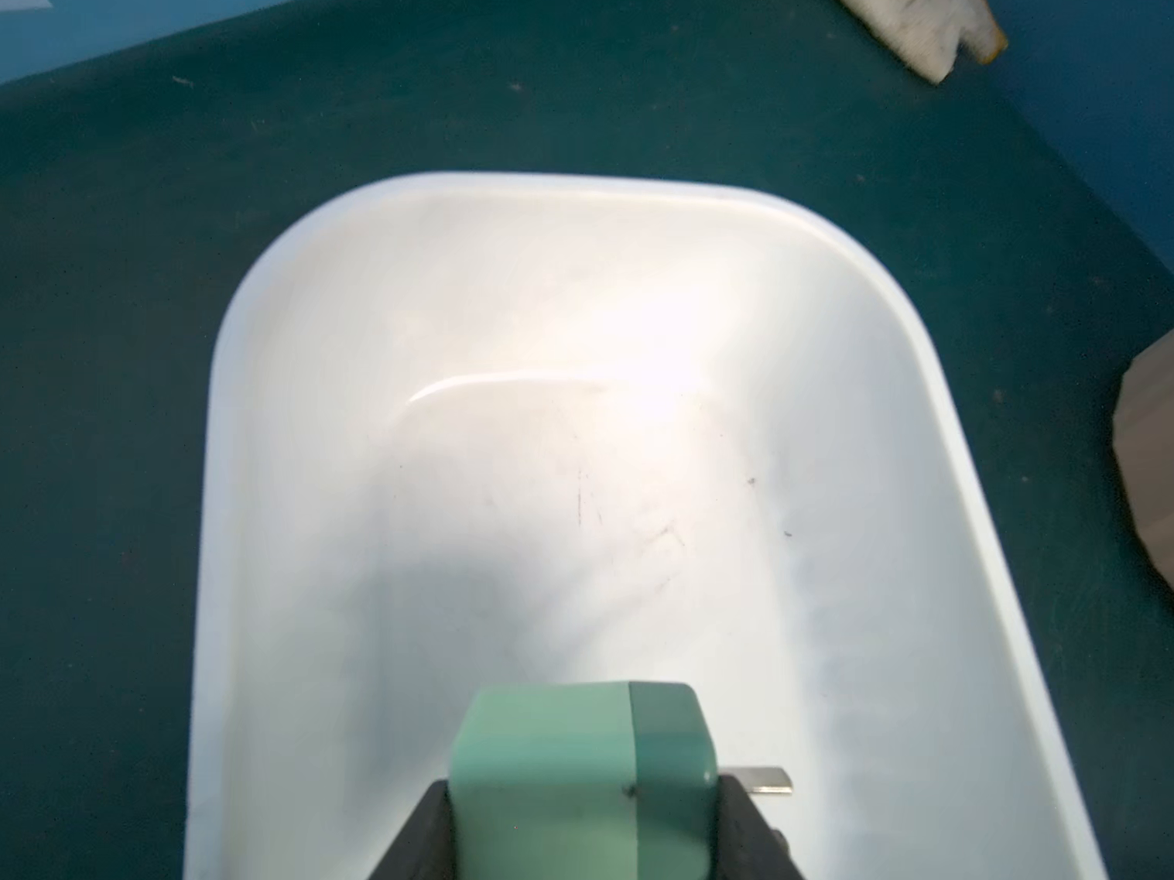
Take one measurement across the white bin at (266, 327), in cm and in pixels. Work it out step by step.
True span ~ 16.2 cm
Edge pixels: (201, 545), (999, 545)
Apparent span = 999 - 201 = 798 px
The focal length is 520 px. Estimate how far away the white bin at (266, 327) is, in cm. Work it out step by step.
Depth = focal length * true span / apparent span = 520 * 16.2 / 798 = 10.6 cm
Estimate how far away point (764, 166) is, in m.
0.222
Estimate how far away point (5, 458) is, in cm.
14.3
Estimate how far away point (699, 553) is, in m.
0.170
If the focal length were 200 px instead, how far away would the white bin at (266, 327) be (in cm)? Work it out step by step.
Depth = focal length * true span / apparent span = 200 * 16.2 / 798 = 4.1 cm
